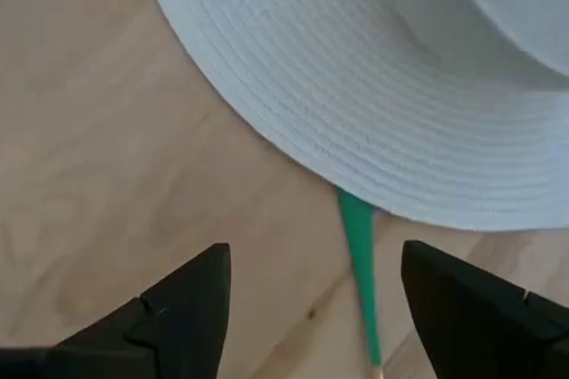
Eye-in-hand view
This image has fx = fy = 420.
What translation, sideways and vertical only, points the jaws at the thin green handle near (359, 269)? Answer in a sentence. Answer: Correction is 27 mm to the right and 44 mm down.
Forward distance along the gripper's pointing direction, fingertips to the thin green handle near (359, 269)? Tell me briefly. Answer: The thin green handle near (359, 269): 65 mm.
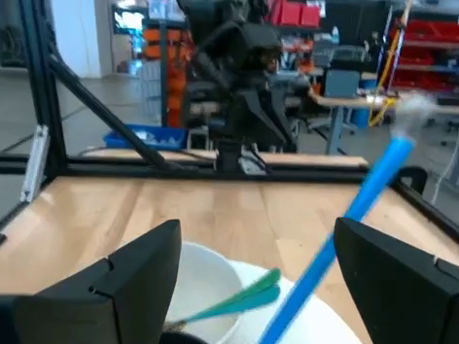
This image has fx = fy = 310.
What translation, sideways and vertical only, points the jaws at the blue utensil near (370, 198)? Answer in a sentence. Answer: Correction is 40 mm to the right and 10 mm up.
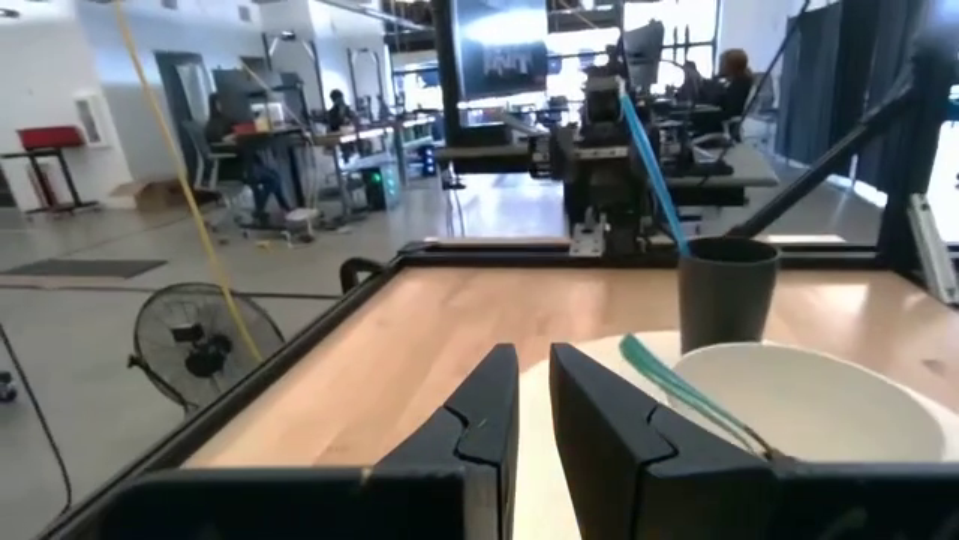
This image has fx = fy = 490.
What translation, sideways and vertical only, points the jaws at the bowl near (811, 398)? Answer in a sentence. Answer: Correction is 220 mm to the right and 142 mm down.
